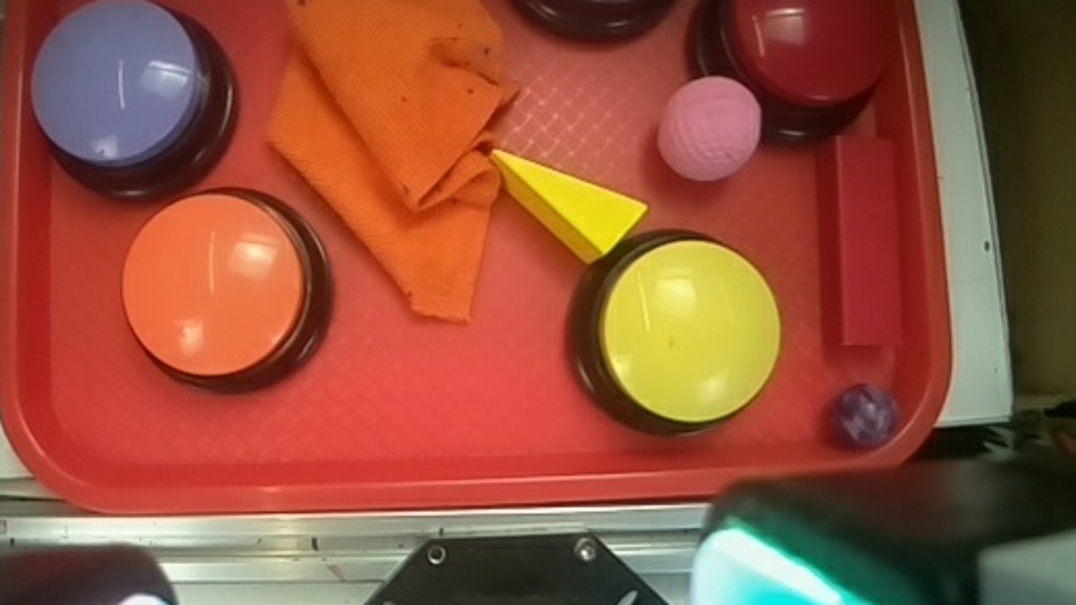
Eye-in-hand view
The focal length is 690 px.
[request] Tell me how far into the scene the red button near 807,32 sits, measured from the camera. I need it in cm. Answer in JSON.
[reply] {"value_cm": 27.4}
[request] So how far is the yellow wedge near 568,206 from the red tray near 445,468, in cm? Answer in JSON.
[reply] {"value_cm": 12.1}
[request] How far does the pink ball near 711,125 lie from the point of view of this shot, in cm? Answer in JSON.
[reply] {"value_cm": 27.2}
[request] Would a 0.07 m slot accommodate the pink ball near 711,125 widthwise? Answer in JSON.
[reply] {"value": true}
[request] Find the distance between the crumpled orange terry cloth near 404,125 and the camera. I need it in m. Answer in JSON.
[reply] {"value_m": 0.276}
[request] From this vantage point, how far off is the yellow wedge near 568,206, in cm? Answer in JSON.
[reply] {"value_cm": 27.5}
